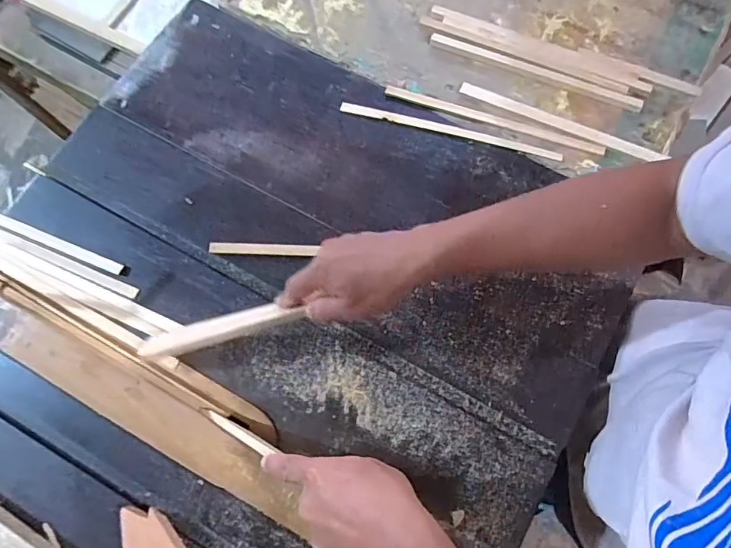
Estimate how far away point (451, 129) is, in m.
0.653
